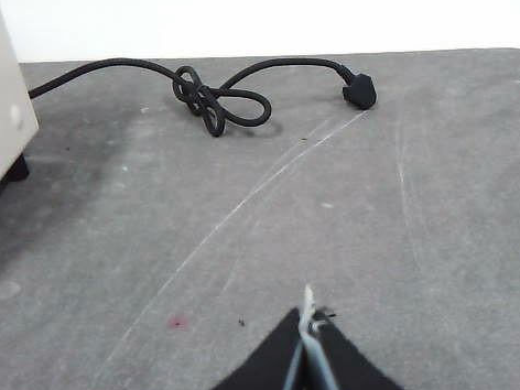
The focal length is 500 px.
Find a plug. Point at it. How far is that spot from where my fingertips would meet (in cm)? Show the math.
Where the fingertips would meet: at (311, 343), depth: about 12.3 cm
Plug: at (360, 94), depth: about 53.7 cm
Forward = object depth - fingertip depth = 53.7 - 12.3 = 41.4 cm
Right of the fingertips: about 5.7 cm
Down from the fingertips: about -17.0 cm
Straight-line distance = sqrt(forward^2 + right^2 + down^2) = sqrt(41.4^2 + 5.7^2 + (-17.0)^2) = 45.1 cm
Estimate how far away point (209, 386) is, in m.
0.249
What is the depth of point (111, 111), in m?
0.542
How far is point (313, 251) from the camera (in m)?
0.338
